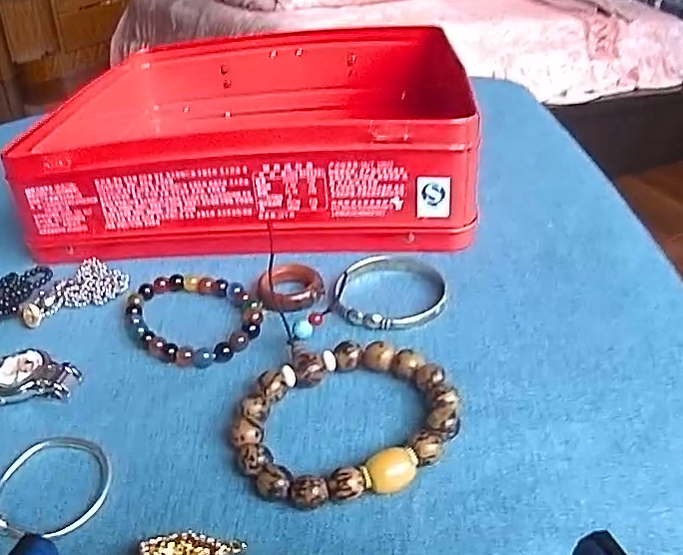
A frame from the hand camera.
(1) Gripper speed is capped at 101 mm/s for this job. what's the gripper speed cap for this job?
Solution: The gripper speed is capped at 101 mm/s.
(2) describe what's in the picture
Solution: Several bracelets, chains and other jewelry are laid out on a blue surface in front of an open red box, with a bed in the background.
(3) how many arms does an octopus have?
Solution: eight
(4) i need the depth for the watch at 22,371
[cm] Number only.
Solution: 23.4
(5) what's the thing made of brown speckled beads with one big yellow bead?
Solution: a beaded bracelet
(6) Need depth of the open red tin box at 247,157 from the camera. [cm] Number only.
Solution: 27.8
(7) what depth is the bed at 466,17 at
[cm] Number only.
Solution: 117.3
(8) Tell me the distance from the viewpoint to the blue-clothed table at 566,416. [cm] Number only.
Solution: 20.4
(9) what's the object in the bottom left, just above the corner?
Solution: It's a plain silver-colored bangle.
